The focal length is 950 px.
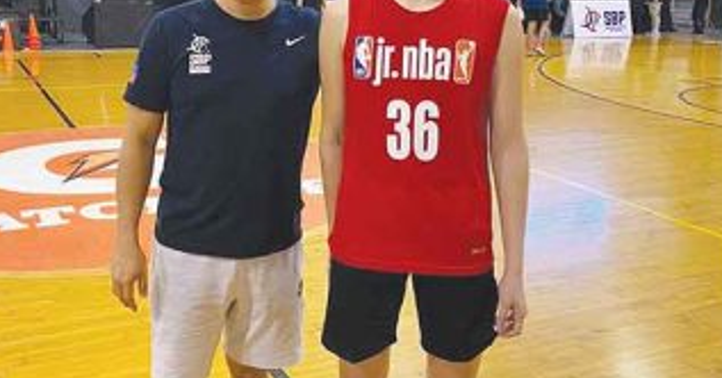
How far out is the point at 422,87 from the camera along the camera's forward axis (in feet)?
6.91

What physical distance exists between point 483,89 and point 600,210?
436 centimetres

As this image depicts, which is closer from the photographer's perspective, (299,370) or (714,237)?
(299,370)

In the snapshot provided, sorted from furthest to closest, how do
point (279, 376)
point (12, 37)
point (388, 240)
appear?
point (12, 37) → point (279, 376) → point (388, 240)

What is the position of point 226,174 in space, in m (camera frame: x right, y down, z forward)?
(-0.32, -0.03, 2.25)

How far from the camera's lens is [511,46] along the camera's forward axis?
2168 millimetres

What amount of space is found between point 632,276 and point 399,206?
3157 millimetres

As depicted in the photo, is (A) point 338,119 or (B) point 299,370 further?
(B) point 299,370

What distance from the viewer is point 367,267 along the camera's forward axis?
2186mm

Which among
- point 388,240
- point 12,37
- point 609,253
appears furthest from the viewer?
point 12,37

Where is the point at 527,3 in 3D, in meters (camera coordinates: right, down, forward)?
(2.97, -3.32, 17.26)

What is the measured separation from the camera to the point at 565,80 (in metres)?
13.0

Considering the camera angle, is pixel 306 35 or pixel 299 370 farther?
pixel 299 370

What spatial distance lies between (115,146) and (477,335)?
609 cm

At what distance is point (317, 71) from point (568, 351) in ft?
7.19

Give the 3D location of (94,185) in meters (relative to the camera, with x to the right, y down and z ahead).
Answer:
(-1.82, -0.02, 6.44)

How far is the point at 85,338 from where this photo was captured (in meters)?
4.01

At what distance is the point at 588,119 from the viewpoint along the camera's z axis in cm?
983

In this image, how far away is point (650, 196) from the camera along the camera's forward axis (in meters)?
6.70

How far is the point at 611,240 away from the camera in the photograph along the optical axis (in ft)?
18.4

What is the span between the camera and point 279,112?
226cm

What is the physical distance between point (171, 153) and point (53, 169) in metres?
4.89

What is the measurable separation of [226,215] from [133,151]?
29 centimetres
